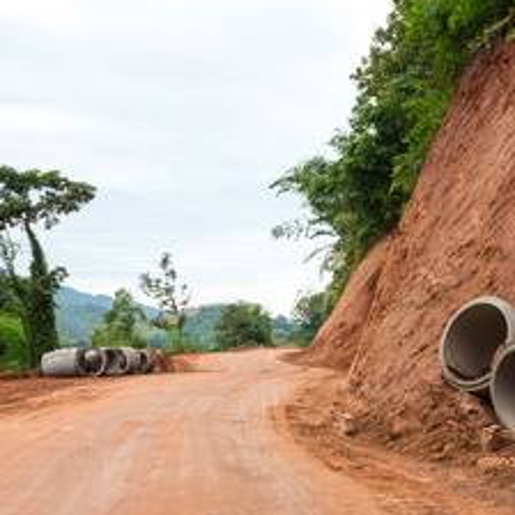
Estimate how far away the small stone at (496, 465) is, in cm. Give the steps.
Edge pixels: (475, 467), (512, 462)
True size ≈ 35.7 cm
Size in the image = √((512 - 475)² + (467 - 462)²) = 37 px
Focal length ≈ 580 px
Distance = focal length · true size / size in the image = 580 · 35.7 / 37 = 559.6 cm
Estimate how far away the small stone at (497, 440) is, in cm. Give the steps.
Edge pixels: (479, 438), (511, 438)
True size ≈ 33.4 cm
Size in the image = 511 - 479 = 32 px
Distance = focal length · true size / size in the image = 580 · 33.4 / 32 = 605.4 cm
